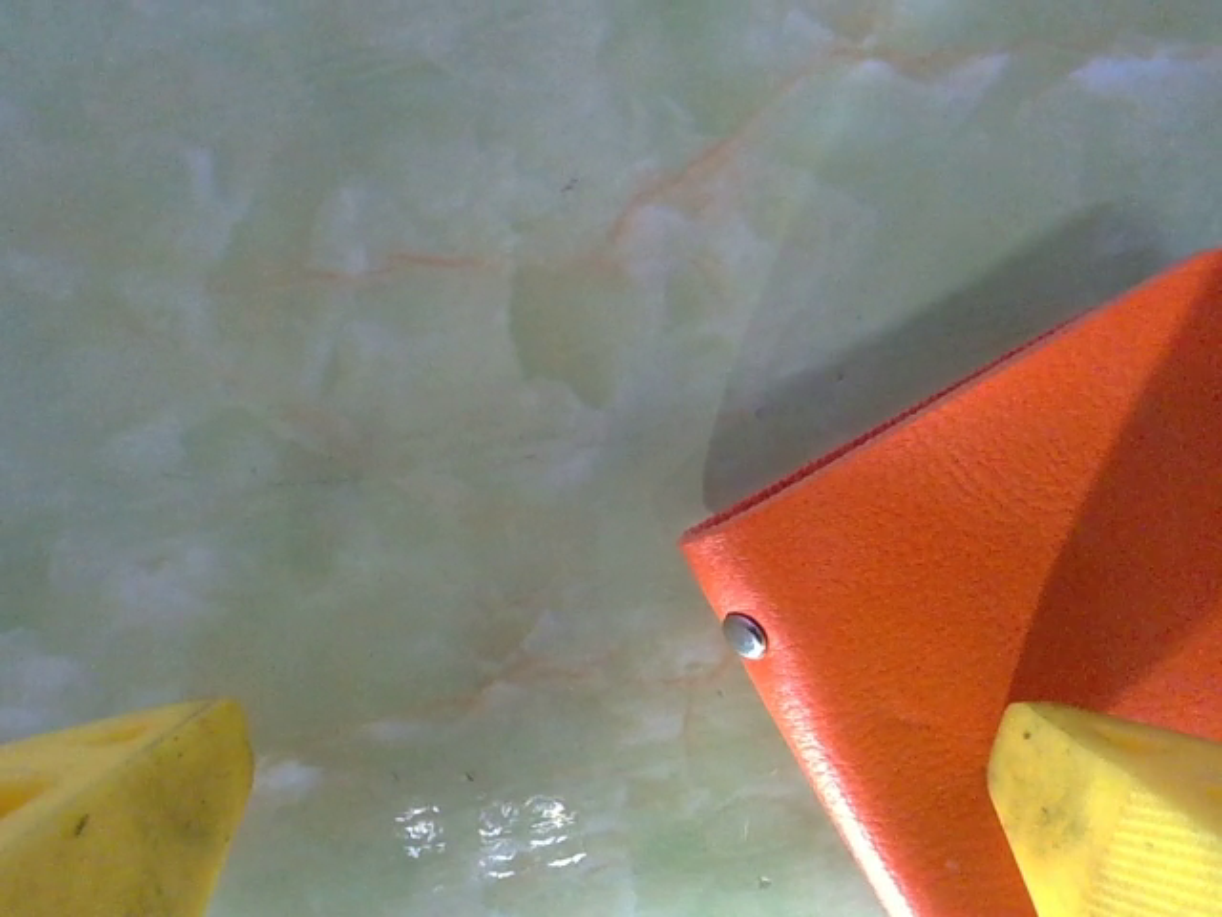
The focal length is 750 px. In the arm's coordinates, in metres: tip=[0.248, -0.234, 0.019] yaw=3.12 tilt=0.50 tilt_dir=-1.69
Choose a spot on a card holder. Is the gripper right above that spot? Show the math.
Card holder: at (936, 612)
Going straight down, the gripper lands at: (617, 675)
Offset right in the picture ≈ 0.038 m
Offset up in the picture ≈ 0.012 m
Picture right, in the arm's axes = (cos(yaw), sin(yaw)) = (cos(3.12), sin(3.12)) = (-1.000, 0.022)
Picture up, in the arm's axes = (-sin(yaw), cos(yaw)) = (-0.022, -1.000)
Move = offset right × picture right + offset up × picture up = 0.038 × (-1.000, 0.022) + 0.012 × (-0.022, -1.000) = (-0.038, -0.011) m
New position = tip + move = (0.248, -0.234) + (-0.038, -0.011) = (0.210, -0.245) m
Length of the move = √((-0.038)² + (-0.011)²) = 0.040 m
Lined up (within 0.02 m)? 0.040 ≥ 0.02, so no
